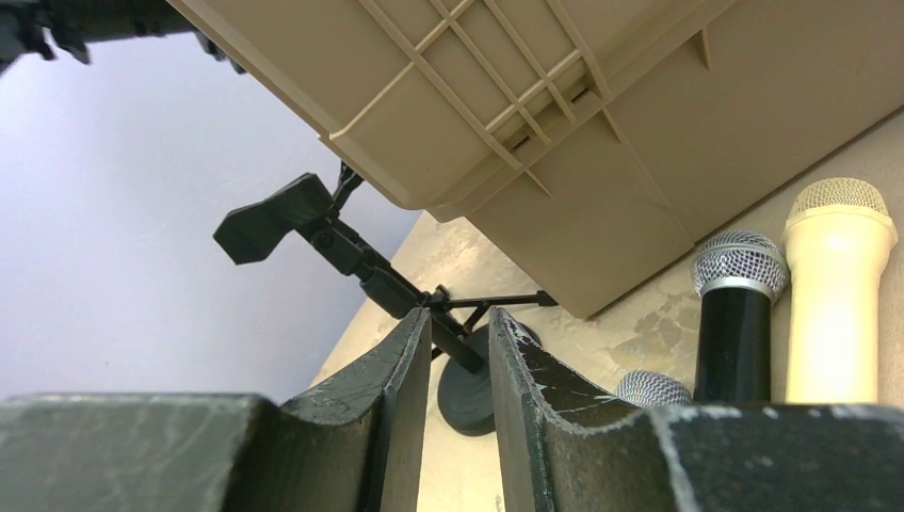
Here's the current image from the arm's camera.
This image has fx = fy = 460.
If the gripper needs to reach the microphone near 839,237, does it go right or left from the camera's viewpoint? Answer: right
If you push the microphone near 839,237 sideways from its right side, as seen from the camera, does it move toward the gripper or away from the gripper? Answer: toward the gripper
Would the horizontal pixel coordinate of the centre be larger than that of the black shock-mount stand near 300,210? Answer: yes
